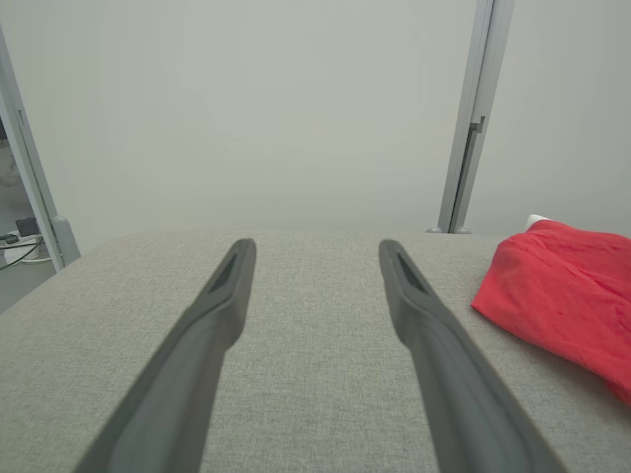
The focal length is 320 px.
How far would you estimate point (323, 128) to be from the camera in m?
0.682

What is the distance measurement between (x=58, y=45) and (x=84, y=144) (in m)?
0.208

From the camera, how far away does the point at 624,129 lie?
2.064ft

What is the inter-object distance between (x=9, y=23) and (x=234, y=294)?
941 millimetres

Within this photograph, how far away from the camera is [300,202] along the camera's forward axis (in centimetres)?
76.3

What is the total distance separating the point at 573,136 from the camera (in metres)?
0.646

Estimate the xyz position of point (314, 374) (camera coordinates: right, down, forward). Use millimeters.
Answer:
(-1, 106, 247)

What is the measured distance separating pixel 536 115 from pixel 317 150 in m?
0.466

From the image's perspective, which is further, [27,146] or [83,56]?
[27,146]

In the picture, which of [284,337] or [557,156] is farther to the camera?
[557,156]

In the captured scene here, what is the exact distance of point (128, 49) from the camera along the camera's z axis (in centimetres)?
64.1

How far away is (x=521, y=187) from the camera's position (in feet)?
2.322

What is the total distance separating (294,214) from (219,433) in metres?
0.597

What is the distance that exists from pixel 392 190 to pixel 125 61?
63.2 centimetres

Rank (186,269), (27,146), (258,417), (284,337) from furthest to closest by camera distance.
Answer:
(27,146)
(186,269)
(284,337)
(258,417)

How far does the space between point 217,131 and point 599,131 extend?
82.2 cm

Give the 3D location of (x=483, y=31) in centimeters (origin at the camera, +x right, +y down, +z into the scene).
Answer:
(32.1, -39.3, 58.0)

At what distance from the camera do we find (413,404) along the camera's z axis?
0.223 m

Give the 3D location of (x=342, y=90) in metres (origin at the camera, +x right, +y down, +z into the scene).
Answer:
(0.056, -0.298, 0.645)

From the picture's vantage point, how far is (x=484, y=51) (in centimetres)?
59.6

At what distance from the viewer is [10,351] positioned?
0.282 meters

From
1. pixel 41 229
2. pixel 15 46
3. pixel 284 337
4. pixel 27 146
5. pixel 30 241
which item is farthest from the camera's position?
pixel 30 241

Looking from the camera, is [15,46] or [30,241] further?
[30,241]
